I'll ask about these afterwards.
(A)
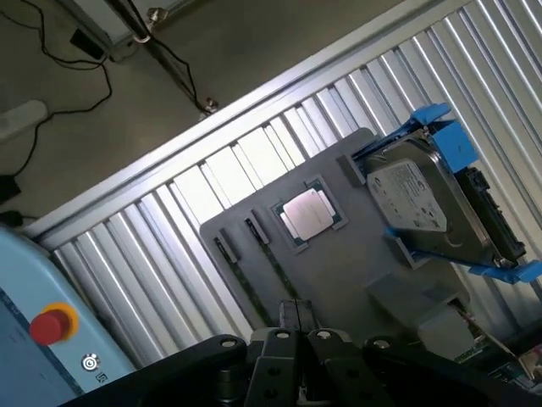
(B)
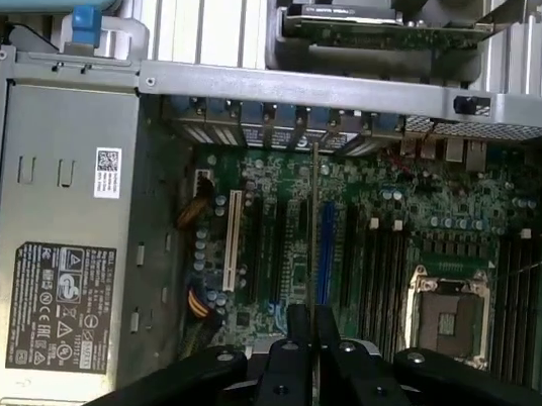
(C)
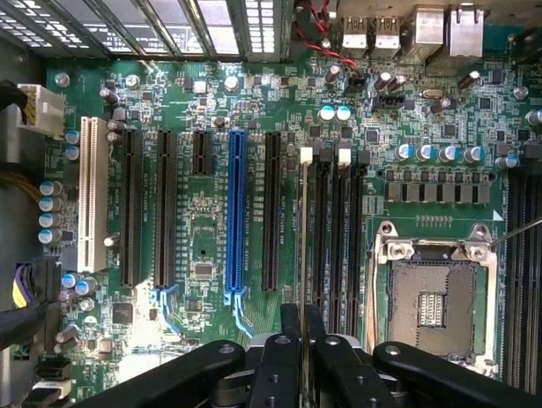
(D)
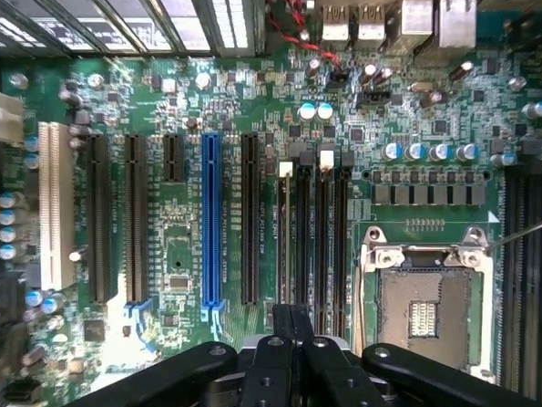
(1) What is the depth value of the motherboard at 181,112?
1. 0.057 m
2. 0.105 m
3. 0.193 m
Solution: 3
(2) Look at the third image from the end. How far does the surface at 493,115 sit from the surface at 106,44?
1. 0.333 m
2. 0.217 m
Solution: 2
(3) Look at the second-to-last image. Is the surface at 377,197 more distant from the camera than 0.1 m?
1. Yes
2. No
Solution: 1
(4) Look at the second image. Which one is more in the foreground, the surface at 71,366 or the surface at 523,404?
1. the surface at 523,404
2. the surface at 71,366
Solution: 1
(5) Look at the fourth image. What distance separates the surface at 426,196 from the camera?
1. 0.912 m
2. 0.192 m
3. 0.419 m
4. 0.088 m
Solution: 2
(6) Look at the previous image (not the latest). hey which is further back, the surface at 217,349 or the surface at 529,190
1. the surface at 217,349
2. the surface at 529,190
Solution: 2
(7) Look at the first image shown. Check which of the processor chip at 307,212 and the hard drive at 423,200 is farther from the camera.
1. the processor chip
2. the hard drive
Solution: 1
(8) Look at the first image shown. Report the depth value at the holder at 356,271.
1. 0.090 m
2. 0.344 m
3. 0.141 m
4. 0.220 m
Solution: 2
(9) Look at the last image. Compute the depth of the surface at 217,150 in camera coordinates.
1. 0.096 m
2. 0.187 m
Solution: 2
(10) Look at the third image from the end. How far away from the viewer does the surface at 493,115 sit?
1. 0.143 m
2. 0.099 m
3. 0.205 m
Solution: 3
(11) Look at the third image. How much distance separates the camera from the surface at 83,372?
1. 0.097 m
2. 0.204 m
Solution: 2
